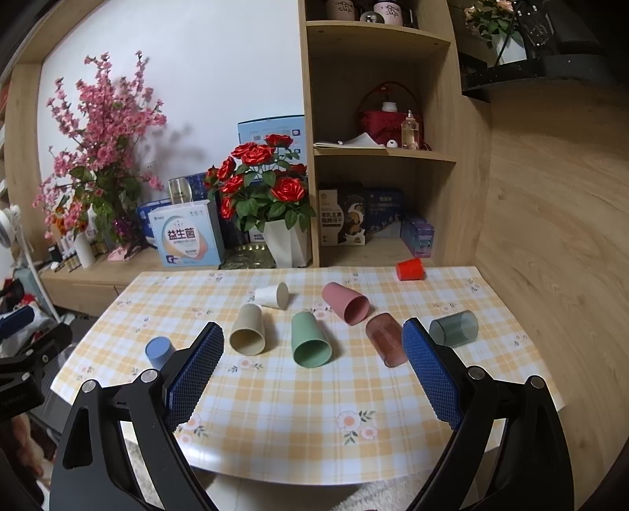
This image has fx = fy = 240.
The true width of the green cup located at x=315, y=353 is 6 centimeters.
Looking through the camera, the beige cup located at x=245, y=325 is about 44 centimeters away.
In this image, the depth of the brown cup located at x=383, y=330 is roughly 42 centimeters.
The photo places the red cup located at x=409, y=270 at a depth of 64 centimeters.
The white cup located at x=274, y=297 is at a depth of 55 centimeters.
